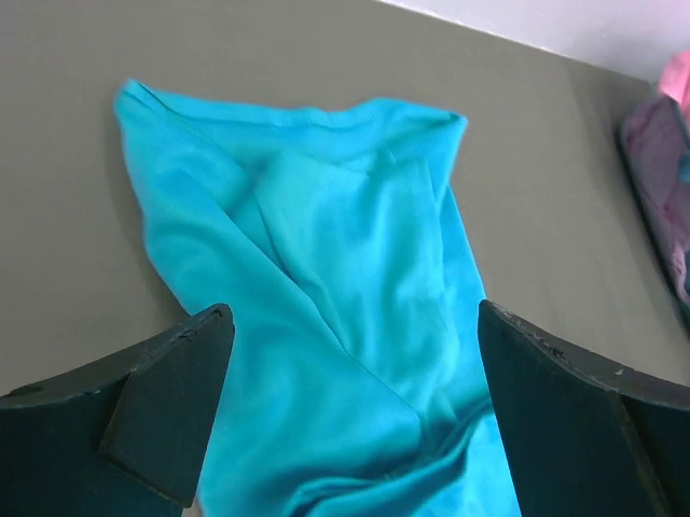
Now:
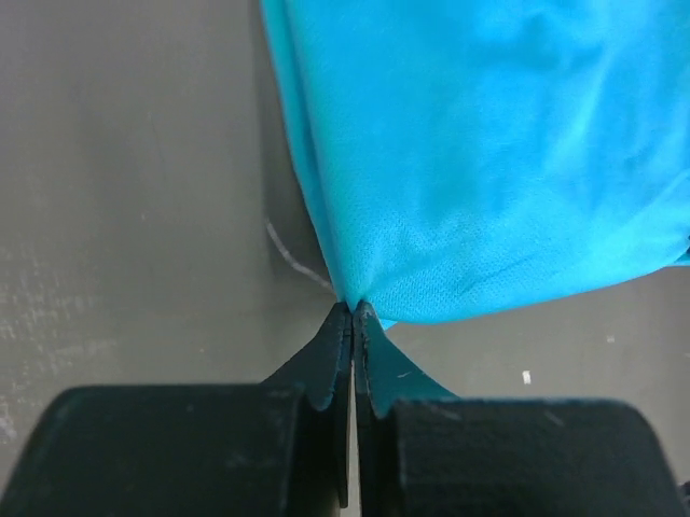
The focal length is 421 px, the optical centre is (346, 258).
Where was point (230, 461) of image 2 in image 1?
on the gripper
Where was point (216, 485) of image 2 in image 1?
on the gripper
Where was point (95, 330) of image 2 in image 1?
out of view
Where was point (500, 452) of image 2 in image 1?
on the gripper
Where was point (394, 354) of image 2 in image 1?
on the gripper
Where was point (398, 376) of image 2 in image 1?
on the gripper
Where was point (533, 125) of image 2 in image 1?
out of view
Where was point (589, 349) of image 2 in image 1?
out of view
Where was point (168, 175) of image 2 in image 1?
out of view
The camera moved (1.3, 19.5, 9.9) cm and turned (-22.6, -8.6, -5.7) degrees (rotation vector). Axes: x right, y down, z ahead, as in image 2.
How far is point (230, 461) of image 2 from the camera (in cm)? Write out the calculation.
Same point in image 1: it moves with the camera, so can't triangulate
Depth ≈ 3.0 cm
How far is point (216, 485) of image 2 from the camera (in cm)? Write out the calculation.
Same point in image 1: it moves with the camera, so can't triangulate
Depth ≈ 2.9 cm
